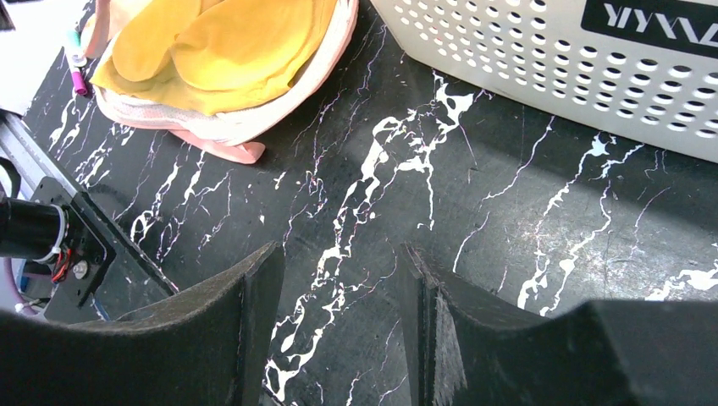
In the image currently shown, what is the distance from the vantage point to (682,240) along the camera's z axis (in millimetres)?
181

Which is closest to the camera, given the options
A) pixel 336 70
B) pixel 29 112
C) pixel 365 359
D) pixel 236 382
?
pixel 236 382

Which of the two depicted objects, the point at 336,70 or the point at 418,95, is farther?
the point at 336,70

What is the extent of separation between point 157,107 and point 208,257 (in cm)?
15.0

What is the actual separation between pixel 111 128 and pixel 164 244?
19.3 centimetres

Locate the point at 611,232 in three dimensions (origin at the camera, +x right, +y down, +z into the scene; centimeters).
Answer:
(13.5, 1.4, 19.4)

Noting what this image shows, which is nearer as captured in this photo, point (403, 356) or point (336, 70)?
point (403, 356)

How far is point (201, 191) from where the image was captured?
0.339m

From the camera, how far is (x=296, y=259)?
27.7 cm

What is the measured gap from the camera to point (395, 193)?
0.255 meters

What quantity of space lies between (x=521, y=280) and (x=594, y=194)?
6.2 centimetres

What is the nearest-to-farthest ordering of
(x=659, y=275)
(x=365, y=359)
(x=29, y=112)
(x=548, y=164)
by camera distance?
1. (x=659, y=275)
2. (x=548, y=164)
3. (x=365, y=359)
4. (x=29, y=112)

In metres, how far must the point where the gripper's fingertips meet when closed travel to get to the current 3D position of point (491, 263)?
0.111

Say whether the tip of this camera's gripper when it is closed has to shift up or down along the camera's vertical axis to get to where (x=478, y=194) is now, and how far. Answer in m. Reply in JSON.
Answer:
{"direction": "up", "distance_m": 0.025}

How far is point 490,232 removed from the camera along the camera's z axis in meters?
0.221

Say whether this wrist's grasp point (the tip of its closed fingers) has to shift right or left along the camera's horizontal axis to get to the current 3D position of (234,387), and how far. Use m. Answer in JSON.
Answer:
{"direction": "left", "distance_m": 0.021}

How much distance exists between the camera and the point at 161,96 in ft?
1.095

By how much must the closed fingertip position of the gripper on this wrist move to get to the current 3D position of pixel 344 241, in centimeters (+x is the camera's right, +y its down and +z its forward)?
(-0.3, 0.8, 11.4)

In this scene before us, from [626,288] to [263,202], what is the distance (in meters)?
0.250

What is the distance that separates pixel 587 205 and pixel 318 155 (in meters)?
0.186

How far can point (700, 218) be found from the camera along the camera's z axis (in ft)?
0.589

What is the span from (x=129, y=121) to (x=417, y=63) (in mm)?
283

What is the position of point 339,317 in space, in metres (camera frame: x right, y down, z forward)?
(-0.013, 0.076, 0.251)

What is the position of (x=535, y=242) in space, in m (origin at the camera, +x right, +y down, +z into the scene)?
(0.101, 0.020, 0.209)

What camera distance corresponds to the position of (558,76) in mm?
171

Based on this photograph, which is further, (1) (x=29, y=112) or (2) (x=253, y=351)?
(1) (x=29, y=112)

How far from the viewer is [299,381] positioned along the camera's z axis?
0.829ft
